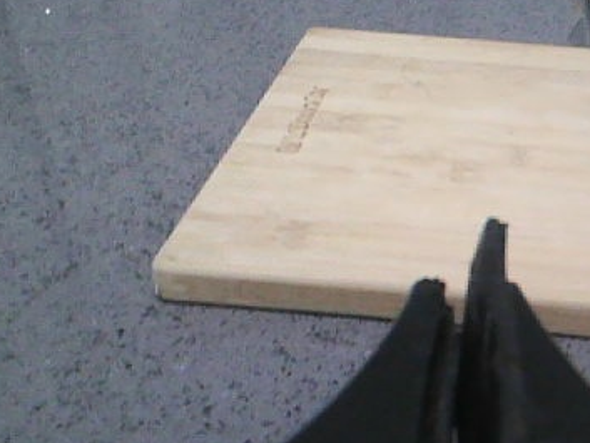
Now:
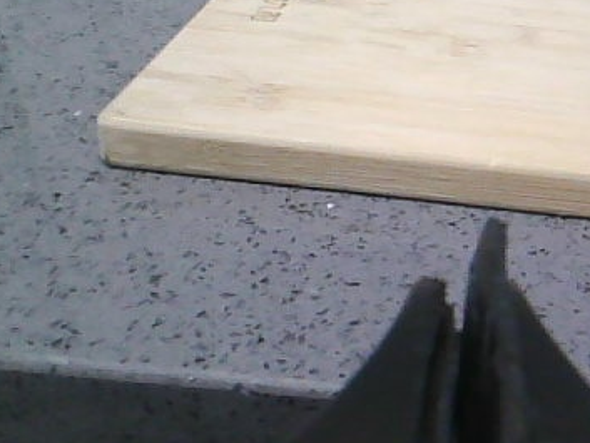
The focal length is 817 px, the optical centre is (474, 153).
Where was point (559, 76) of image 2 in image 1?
[546, 198]
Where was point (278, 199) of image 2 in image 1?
[305, 327]
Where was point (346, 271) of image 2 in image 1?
hidden
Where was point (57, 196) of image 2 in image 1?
[121, 332]
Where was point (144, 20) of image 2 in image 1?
[182, 146]
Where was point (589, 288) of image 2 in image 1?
hidden
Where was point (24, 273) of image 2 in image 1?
[100, 408]
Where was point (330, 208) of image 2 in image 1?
[349, 334]
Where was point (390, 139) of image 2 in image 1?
[400, 272]
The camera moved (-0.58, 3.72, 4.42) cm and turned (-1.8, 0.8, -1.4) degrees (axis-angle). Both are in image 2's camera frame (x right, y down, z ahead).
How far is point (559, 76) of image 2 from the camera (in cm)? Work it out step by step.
Match in image 1: (546, 198)
Lens distortion: small
Corrected for the turn = (546, 198) rotated by (1.8, -0.8, 1.4) degrees = (534, 174)
Disparity in y = 174 - 76 = 98 px
Pixels from centre = 174 - 153 = 21 px
Depth = (focal length * move down - pixels from centre * move ahead) / disparity = (817 * 3.72 - 21 * 4.42) / 98 = (3039.24 - 92.82) / 98 = 2946.42 / 98 = 30.1 cm
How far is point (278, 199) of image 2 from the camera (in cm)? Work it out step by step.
Match in image 1: (305, 327)
Lens distortion: small
Corrected for the turn = (305, 327) rotated by (1.8, -0.8, 1.4) degrees = (290, 297)
Disparity in y = 297 - 199 = 98 px
Pixels from centre = 297 - 153 = 144 px
Depth = (focal length * move down - pixels from centre * move ahead) / disparity = (817 * 3.72 - 144 * 4.42) / 98 = (3039.24 - 636.48) / 98 = 2402.76 / 98 = 24.5 cm
